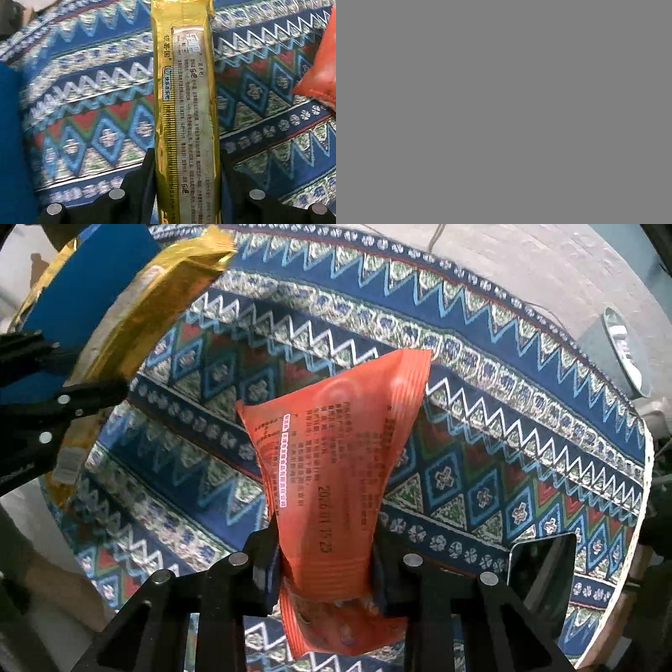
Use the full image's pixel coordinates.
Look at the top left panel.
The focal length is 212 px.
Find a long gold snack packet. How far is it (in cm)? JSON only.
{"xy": [184, 108], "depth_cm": 11.0}
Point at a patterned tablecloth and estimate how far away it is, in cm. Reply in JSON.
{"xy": [273, 33], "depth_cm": 23.0}
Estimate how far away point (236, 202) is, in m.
0.08
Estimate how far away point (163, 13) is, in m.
0.13
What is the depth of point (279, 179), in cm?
18.0
